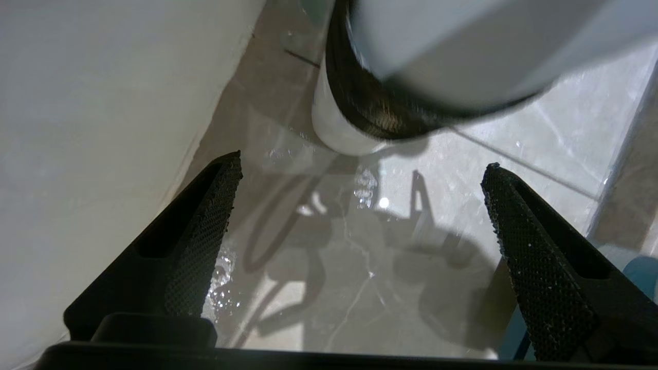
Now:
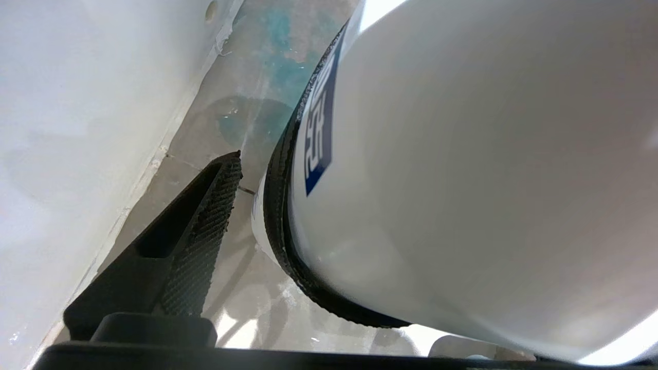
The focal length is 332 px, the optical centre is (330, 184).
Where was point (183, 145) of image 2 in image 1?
[268, 25]
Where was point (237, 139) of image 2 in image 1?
[319, 18]
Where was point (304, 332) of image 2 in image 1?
[384, 210]
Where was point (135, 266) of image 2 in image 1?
on the gripper
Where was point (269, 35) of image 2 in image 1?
out of view
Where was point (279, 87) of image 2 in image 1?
out of view
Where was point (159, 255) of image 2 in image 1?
on the gripper
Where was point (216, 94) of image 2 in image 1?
out of view
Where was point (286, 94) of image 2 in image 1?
out of view
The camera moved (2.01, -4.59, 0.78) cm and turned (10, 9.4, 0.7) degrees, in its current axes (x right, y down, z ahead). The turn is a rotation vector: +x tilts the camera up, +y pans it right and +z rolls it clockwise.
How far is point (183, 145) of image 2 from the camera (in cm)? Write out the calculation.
Match in image 1: (268, 25)
Lens distortion: small
Corrected for the turn = (268, 25) rotated by (-10, -9.4, -0.7) degrees = (214, 87)
Shift in y = 87 - 145 = -58 px
Pixels from centre = 87 - 184 = -97 px
Depth = (focal length × move down - pixels from centre × move ahead) / shift = (332 × (-4.59) - (-97) × 0.78) / (-58) = (-1523.88 - (-75.66)) / (-58) = -1448.22 / (-58) = 25.0 cm
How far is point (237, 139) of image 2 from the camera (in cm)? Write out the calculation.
Match in image 1: (319, 18)
Lens distortion: small
Corrected for the turn = (319, 18) rotated by (-10, -9.4, -0.7) degrees = (265, 83)
Shift in y = 83 - 139 = -56 px
Pixels from centre = 83 - 184 = -101 px
Depth = (focal length × move down - pixels from centre × move ahead) / shift = (332 × (-4.59) - (-101) × 0.78) / (-56) = (-1523.88 - (-78.78)) / (-56) = -1445.1 / (-56) = 25.8 cm
